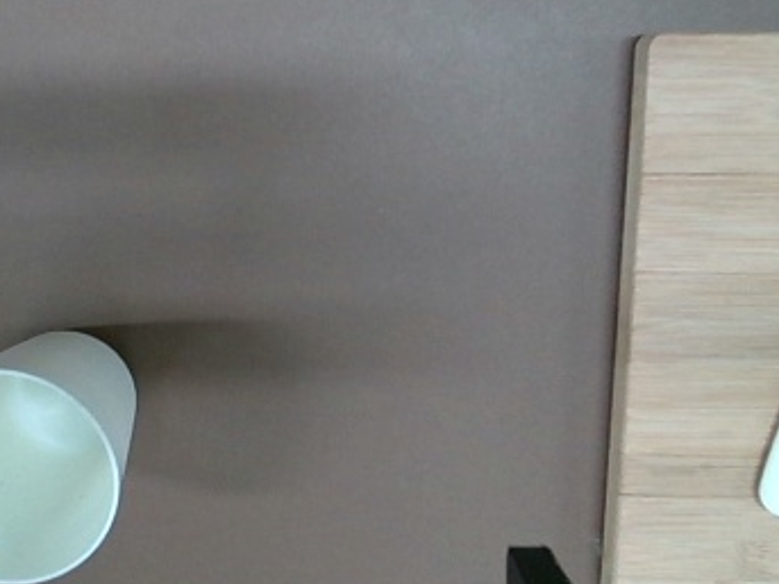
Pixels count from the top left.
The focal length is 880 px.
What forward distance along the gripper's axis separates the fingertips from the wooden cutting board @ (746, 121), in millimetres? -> 172
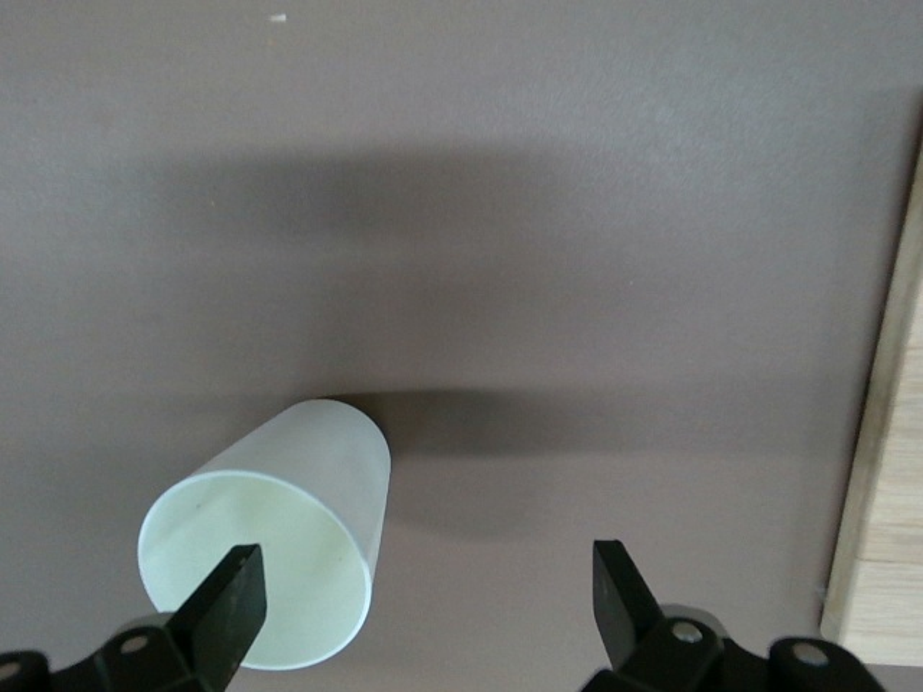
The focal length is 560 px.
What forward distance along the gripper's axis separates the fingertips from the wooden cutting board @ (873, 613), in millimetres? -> 65
